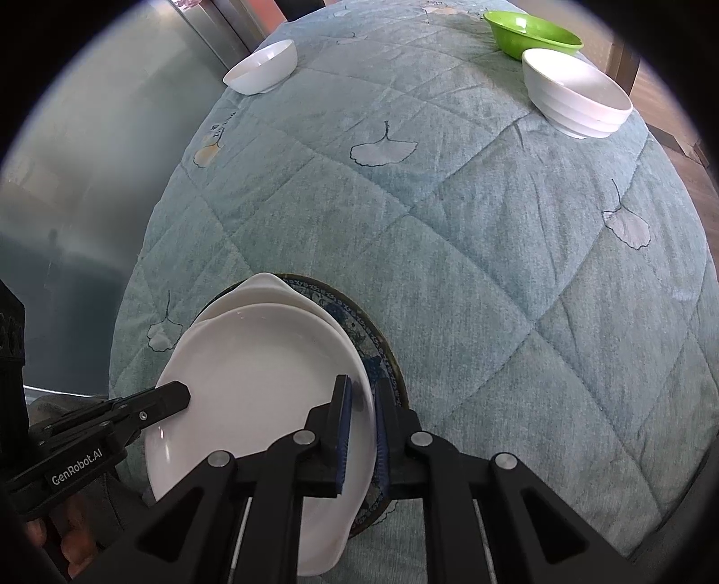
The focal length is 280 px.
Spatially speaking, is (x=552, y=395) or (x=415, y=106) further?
(x=415, y=106)

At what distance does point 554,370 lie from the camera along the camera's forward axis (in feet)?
0.369

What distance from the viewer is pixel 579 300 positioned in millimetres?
115

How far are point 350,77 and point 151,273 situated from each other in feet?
0.928

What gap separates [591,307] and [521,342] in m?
0.049

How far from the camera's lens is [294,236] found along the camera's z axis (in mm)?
172

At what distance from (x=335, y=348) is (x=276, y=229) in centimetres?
10.5

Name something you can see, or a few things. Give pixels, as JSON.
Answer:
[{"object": "white bowl", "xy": [577, 91]}, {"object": "green bowl", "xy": [532, 33]}]

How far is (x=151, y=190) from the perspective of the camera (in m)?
0.536

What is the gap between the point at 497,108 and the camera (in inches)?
6.12

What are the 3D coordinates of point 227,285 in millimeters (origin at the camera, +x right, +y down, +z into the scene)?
(-96, -16, 178)

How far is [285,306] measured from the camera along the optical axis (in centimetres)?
12.8

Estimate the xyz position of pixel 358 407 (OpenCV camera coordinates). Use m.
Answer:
(-0.001, 0.042, 0.110)

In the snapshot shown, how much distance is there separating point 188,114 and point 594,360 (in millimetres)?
949

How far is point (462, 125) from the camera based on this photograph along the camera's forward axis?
16.0cm

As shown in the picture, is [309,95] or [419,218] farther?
[309,95]

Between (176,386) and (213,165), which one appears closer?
(176,386)

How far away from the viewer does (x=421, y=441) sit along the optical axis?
2.67 inches
